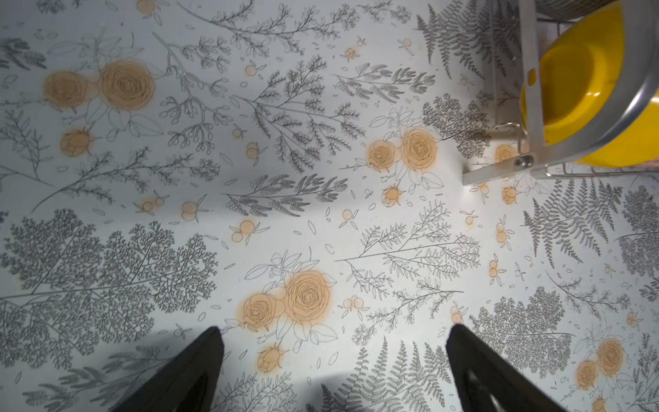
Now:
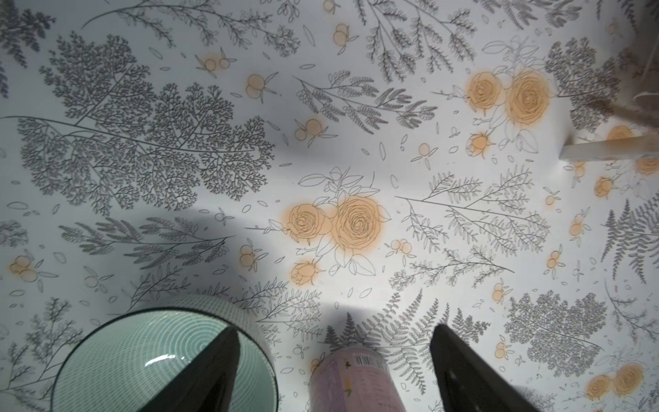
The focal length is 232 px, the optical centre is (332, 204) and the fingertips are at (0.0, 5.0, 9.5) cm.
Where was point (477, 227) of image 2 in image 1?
[415, 263]
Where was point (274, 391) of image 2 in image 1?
out of view
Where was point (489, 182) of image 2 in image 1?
[412, 222]
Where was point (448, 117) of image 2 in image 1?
[359, 183]
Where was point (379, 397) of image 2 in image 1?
out of view
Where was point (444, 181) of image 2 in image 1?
[373, 234]
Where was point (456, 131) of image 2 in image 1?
[369, 191]
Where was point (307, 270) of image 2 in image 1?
[272, 355]
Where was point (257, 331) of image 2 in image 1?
out of view
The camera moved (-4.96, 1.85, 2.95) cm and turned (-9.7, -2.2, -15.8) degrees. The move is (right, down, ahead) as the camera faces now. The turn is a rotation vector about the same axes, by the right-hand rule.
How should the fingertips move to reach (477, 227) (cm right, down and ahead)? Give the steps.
In image 1: (415, 263)
Lens distortion: small
Without the rotation = (415, 263) rotated by (9.7, 2.2, 15.8) degrees = (408, 244)
Shift in x = 408 - 477 = -69 px
Pixels from centre = 408 - 332 = 76 px
Depth = (focal length * move right - pixels from centre * move ahead) / shift = (232 * (-4.96) - 76 * 2.95) / (-69) = (-1150.72 - 224.2) / (-69) = -1374.92 / (-69) = 19.9 cm
Right of the camera ~ 12.4 cm
Down from the camera ~ 1.8 cm
From the fingertips = (right, down, depth) - fingertips = (12.4, 1.8, 19.9) - (0.0, 5.0, 9.5) = (12.4, -3.2, 10.4) cm
Would the fingertips close on that exact spot? no
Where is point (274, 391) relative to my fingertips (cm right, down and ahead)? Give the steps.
In image 1: out of view, so can't triangulate
Depth ~ 13.6 cm
Right of the camera ~ -3.4 cm
Down from the camera ~ 10.3 cm
From the fingertips = (right, down, depth) - fingertips = (-3.4, 10.3, 13.6) - (0.0, 5.0, 9.5) = (-3.4, 5.3, 4.1) cm
Would the fingertips close on that exact spot? no
